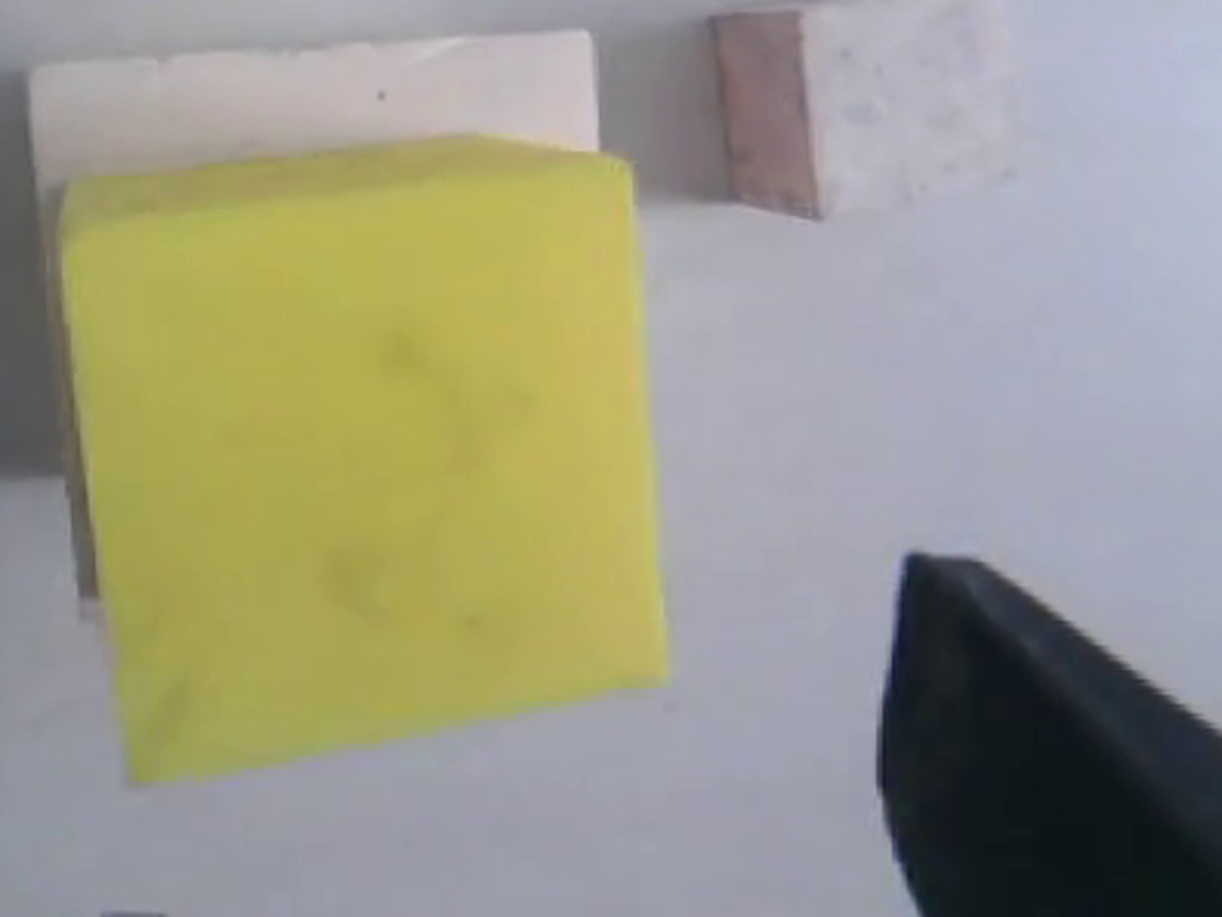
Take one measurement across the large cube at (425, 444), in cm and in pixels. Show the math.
Actual span ≈ 5.8 cm
Edge pixels: (86, 483), (647, 420)
Span in pixels = √((647 - 86)² + (483 - 420)²) = 565 px
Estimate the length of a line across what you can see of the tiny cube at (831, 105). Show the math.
Actual span ≈ 5.3 cm
Edge pixels: (725, 119), (1013, 83)
Span in pixels = √((1013 - 725)² + (119 - 83)²) = 290 px
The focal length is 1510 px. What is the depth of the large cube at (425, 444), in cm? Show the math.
Distance from the camera = focal length × actual span / span in pixels = 1510 × 5.8 / 565 = 15.5 cm
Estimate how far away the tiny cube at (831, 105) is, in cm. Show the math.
Distance from the camera = focal length × actual span / span in pixels = 1510 × 5.3 / 290 = 27.6 cm
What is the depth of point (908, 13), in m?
0.272
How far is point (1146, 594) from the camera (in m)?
0.343
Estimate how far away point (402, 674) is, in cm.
15.9
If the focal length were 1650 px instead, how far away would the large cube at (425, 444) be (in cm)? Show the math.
Distance from the camera = focal length × actual span / span in pixels = 1650 × 5.8 / 565 = 16.9 cm
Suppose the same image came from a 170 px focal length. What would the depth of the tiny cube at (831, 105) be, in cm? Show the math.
Distance from the camera = focal length × actual span / span in pixels = 170 × 5.3 / 290 = 3.1 cm
